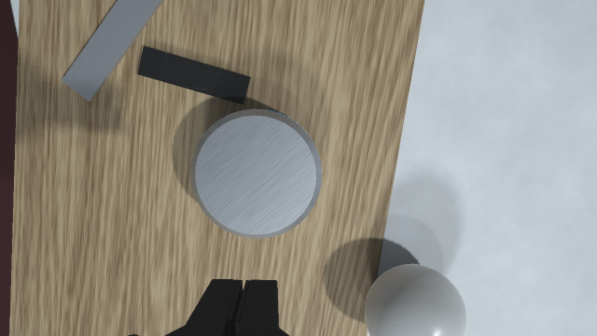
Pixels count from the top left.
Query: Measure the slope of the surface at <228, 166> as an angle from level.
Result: 0°.
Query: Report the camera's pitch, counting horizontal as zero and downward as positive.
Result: 81°.
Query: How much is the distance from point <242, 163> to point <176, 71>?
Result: 8.2 cm.
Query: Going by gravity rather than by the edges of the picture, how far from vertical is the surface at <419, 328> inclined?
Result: 69°.
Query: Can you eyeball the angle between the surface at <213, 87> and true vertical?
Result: 90°.
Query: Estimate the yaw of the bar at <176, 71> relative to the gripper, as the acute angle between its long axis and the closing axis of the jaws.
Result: 15°.
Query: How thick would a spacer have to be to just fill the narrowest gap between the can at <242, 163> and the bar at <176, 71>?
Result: 0.4 cm.
